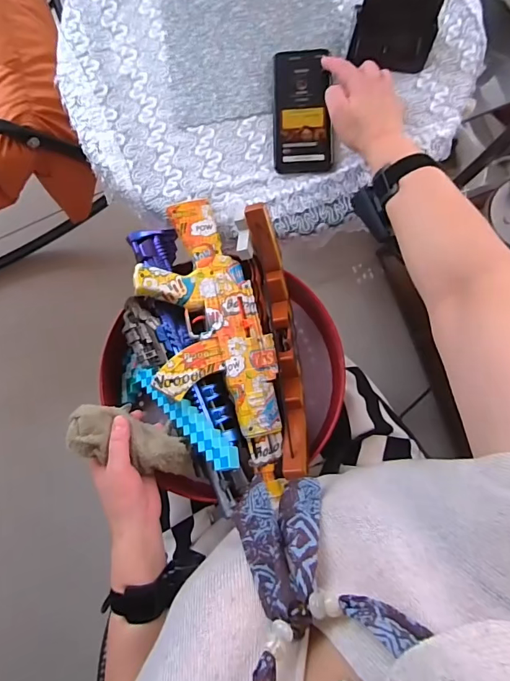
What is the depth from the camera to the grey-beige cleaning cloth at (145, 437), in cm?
49.2
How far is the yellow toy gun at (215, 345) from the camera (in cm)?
50.4
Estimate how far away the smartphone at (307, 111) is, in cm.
56.1
